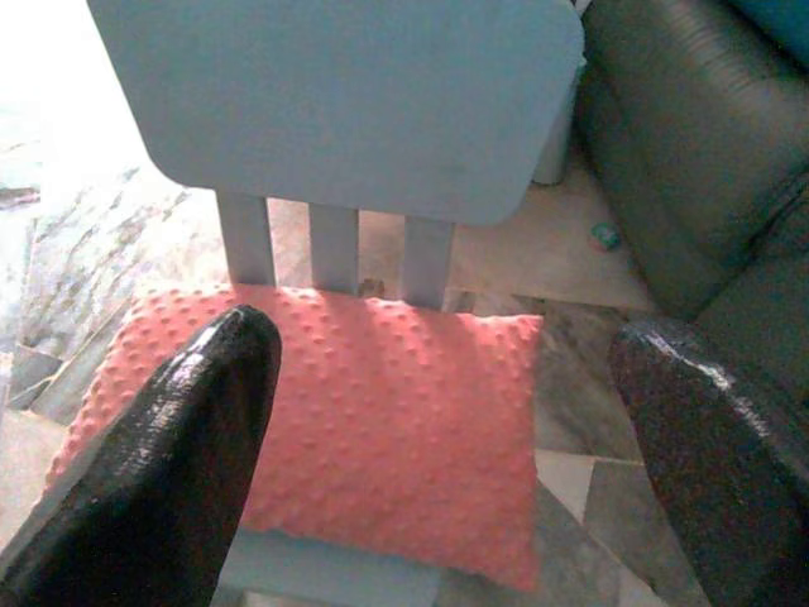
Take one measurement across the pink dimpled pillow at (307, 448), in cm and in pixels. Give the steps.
True size ≈ 22.0 cm
Endpoints: (290, 534), (340, 296)
Apparent size = √((340 - 290)² + (534 - 296)²) = 243 px
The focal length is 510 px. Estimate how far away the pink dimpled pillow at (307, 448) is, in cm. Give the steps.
Depth = focal length × true size / apparent size = 510 × 22.0 / 243 = 46.2 cm
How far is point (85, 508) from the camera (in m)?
0.058
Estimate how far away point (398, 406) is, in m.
0.437
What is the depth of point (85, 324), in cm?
94.3
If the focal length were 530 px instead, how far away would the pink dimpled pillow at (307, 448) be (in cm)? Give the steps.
Depth = focal length × true size / apparent size = 530 × 22.0 / 243 = 48.0 cm
